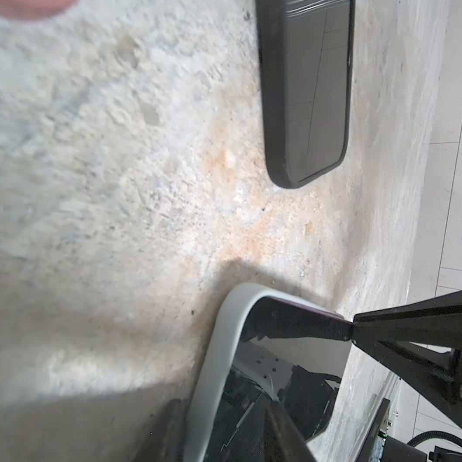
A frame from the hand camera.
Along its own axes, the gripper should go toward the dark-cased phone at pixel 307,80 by 35 millimetres to the right and 90 millimetres up.
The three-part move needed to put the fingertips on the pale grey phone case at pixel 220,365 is 1 millimetre to the left, 10 millimetres up and 10 millimetres forward.
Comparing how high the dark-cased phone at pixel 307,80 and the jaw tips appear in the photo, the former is higher.
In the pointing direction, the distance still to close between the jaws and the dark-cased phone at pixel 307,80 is 74 millimetres.
